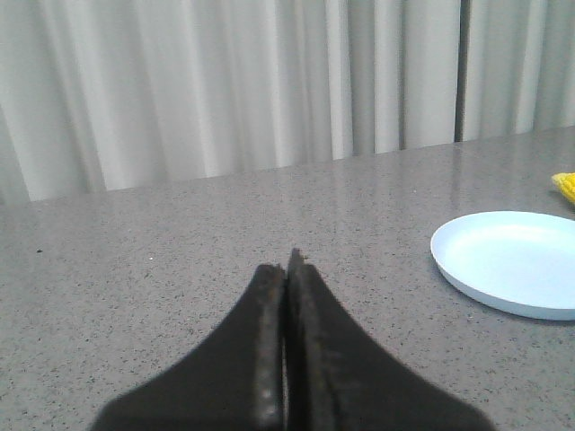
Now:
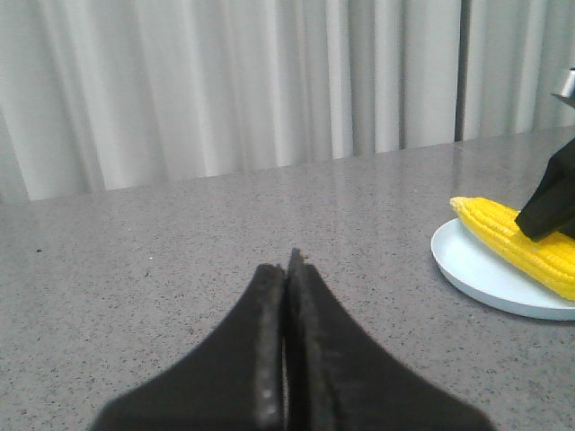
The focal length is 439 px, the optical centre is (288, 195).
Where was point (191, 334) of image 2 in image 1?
[191, 334]
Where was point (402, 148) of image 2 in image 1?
[401, 149]
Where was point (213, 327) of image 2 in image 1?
[213, 327]
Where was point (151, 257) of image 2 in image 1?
[151, 257]
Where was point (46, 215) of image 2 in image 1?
[46, 215]
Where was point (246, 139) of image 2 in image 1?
[246, 140]
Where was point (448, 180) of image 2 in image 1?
[448, 181]
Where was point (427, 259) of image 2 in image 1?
[426, 260]
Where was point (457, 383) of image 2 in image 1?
[456, 383]
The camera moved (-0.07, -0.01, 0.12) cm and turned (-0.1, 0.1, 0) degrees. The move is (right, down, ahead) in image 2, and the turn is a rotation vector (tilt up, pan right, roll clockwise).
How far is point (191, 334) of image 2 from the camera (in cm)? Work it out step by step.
Match in image 1: (191, 334)
Lens distortion: small
Corrected for the turn = (191, 334) rotated by (0.1, -0.1, 0) degrees = (190, 333)
Disparity in x = 190 - 191 = -1 px, too small to triangulate
Estimated depth ~ 39.7 cm
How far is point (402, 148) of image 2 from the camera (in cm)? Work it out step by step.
Match in image 1: (401, 149)
Lens distortion: small
Corrected for the turn = (401, 149) rotated by (0.1, -0.1, 0) degrees = (400, 148)
Disparity in x = 400 - 402 = -2 px, too small to triangulate
Estimated depth ~ 88.3 cm
